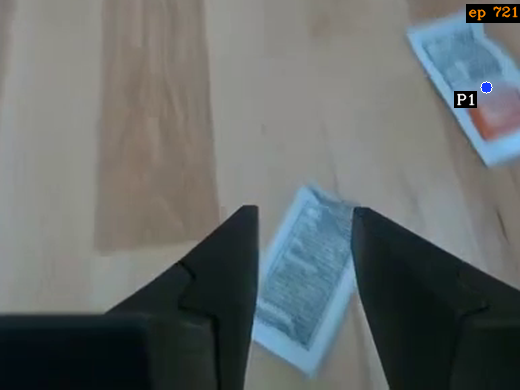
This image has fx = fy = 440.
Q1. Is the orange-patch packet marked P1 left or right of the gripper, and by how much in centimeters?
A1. The sideways correction needed to align the end effector with the orange-patch packet marked P1 is 7.5 cm to the right.

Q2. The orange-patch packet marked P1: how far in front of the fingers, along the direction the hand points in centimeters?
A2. To be level with the orange-patch packet marked P1, the gripper must still advance 7.2 cm.

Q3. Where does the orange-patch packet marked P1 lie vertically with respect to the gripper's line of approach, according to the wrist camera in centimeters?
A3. The up/down move of the end effector in its own frame that lines it up with the orange-patch packet marked P1 is 1.8 cm up.

